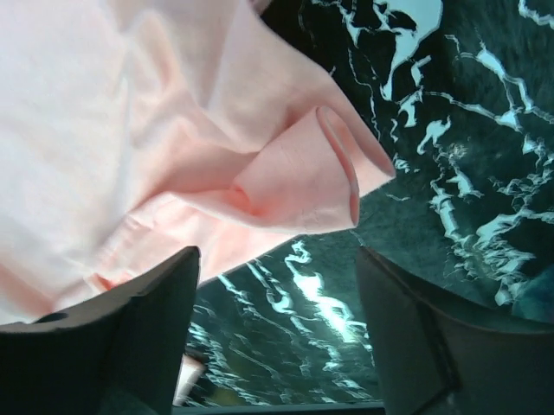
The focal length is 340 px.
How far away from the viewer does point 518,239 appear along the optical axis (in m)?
0.21

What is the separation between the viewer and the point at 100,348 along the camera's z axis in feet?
0.23

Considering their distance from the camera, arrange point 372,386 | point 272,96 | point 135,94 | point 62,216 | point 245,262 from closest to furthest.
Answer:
point 272,96 → point 135,94 → point 245,262 → point 62,216 → point 372,386

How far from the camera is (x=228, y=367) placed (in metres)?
0.41

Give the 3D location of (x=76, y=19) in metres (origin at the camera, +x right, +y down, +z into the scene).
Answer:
(-0.116, -0.109, 0.190)

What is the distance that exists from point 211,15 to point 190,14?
0.01m

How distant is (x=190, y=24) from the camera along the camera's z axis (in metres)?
0.18

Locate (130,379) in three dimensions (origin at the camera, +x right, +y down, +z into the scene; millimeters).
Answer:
(-37, 41, 83)

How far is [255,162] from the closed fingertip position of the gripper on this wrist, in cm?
6.8

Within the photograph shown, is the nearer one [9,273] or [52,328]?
[52,328]

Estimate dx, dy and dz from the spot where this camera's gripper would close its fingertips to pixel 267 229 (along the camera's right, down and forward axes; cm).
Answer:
(-0.5, -1.0, 3.0)

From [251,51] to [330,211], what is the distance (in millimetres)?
94

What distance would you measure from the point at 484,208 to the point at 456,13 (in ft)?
0.37

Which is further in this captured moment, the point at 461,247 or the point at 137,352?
the point at 461,247

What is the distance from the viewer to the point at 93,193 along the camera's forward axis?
0.27m

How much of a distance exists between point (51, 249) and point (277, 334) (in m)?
0.24

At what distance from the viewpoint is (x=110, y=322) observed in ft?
0.24

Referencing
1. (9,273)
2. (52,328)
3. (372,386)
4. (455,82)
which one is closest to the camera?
(52,328)

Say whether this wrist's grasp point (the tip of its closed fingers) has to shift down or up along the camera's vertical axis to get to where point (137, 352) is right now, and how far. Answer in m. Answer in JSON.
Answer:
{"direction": "down", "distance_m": 0.017}

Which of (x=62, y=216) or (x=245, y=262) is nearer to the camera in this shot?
(x=245, y=262)

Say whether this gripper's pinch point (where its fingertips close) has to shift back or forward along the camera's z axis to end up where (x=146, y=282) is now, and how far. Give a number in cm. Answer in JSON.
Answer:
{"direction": "back", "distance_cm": 4.7}

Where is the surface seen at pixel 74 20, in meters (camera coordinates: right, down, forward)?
(-0.117, -0.109, 0.190)

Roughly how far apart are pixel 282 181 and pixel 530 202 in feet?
0.47

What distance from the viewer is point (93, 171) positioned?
26.0 centimetres

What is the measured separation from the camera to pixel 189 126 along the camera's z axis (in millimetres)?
216

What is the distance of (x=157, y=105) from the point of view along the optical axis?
212 mm
